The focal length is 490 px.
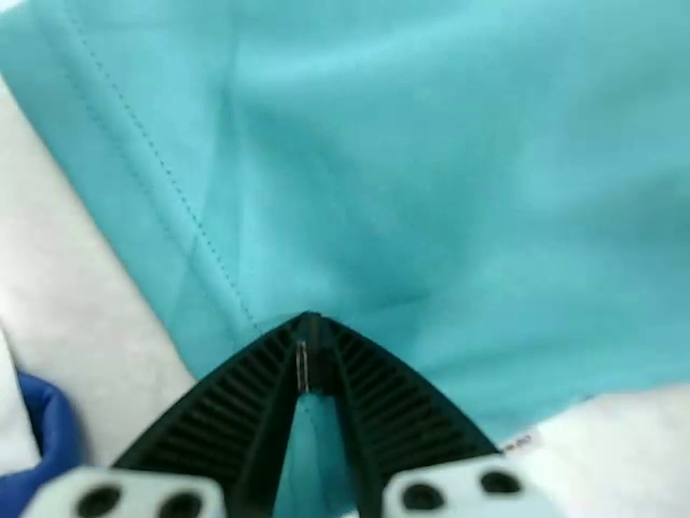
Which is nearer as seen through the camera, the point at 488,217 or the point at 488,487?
the point at 488,487

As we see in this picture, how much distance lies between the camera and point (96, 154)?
12.4 centimetres

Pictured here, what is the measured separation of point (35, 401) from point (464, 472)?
110mm

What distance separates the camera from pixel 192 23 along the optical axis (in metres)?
0.12

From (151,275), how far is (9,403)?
48 millimetres

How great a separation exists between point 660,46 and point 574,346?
0.239 feet

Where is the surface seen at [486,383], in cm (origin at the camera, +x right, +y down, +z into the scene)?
(3.4, 3.0, 11.8)

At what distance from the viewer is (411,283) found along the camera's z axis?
12.1 centimetres

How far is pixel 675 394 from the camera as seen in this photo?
0.12 meters

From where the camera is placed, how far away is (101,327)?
12.9cm

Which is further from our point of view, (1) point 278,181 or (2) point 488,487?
(1) point 278,181

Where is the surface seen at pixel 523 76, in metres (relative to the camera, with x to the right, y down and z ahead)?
(0.042, -0.043, 0.116)

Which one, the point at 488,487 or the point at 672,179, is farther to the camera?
the point at 672,179

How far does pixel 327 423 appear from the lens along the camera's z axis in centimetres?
12.1

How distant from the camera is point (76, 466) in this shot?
12.2cm

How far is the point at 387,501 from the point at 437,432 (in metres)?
0.02

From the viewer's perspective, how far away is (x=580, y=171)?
116 millimetres

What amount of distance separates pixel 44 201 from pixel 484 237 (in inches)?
4.39

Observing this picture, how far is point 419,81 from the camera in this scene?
11.6cm

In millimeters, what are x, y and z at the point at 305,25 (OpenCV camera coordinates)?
(-9, -56, 117)

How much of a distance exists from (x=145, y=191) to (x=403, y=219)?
0.07 metres
